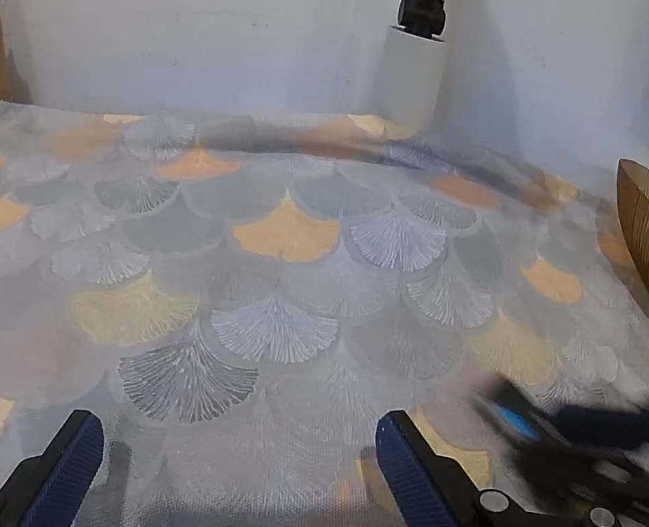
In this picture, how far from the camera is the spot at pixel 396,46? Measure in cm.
26.6
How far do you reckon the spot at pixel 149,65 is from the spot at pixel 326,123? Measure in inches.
7.1
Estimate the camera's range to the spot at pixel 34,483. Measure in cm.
6.2
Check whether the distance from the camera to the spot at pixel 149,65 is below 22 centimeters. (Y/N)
N
